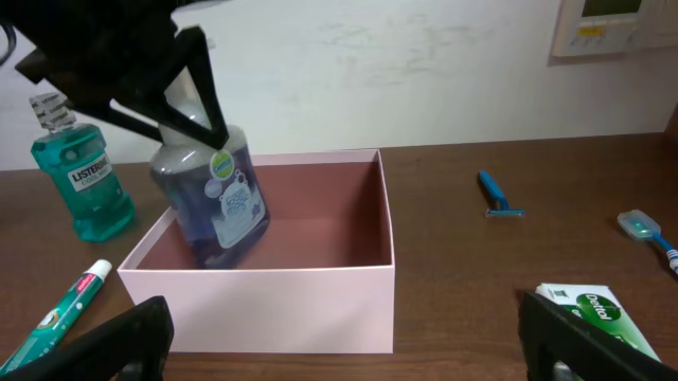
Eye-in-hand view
My fingers vs the bottle @ (209, 201): how far apart, left to right, in cm? Format: JSON Positive means right. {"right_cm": -10.1}
how far do I still have to push forward to be even with the bottle @ (209, 201)
Give it in cm. Format: JSON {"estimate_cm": 16.9}
